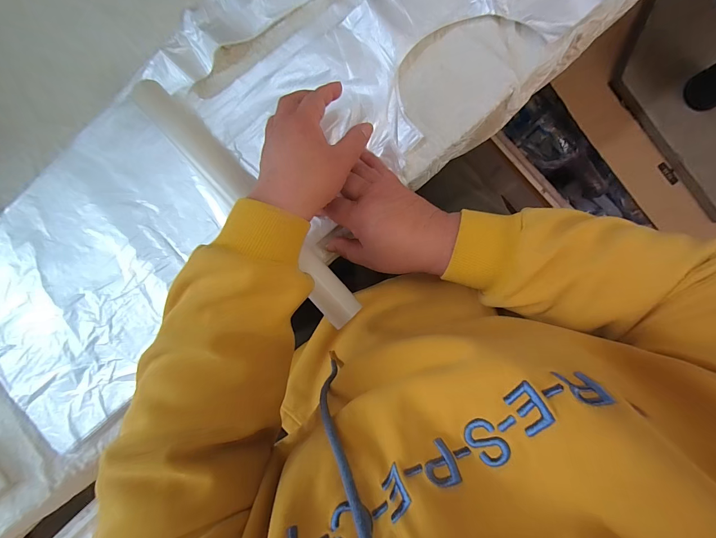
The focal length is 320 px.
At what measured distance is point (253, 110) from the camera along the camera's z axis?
14.41 inches

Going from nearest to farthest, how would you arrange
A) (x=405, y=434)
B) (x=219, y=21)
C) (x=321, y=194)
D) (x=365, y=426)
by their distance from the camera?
(x=405, y=434) < (x=365, y=426) < (x=321, y=194) < (x=219, y=21)

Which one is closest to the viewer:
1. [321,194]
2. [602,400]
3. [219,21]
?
[602,400]

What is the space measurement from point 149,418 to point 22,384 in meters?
0.368

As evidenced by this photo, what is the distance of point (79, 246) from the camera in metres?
0.388

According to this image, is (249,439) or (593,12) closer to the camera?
(249,439)

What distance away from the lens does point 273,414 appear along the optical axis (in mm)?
239

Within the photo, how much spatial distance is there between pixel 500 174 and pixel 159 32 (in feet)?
2.463

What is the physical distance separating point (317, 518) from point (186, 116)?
0.408m

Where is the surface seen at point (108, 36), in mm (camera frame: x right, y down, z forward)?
(-316, -294, 396)

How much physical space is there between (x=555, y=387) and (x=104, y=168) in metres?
0.499

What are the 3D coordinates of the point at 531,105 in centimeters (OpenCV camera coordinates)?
(33.0, -31.2, 60.3)

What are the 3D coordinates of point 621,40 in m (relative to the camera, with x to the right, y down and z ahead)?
(0.450, -0.390, 0.541)

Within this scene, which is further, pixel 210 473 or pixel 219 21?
pixel 219 21

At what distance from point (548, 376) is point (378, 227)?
0.176 meters

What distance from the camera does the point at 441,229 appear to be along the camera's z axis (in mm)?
284

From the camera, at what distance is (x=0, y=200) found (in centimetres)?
41.4

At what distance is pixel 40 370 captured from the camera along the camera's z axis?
1.302 feet

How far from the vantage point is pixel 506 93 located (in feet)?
1.105

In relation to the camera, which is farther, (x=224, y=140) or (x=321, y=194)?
(x=224, y=140)

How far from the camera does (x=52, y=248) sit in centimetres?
39.1

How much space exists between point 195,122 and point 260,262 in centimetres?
24.7

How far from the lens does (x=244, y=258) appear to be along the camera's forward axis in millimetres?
227
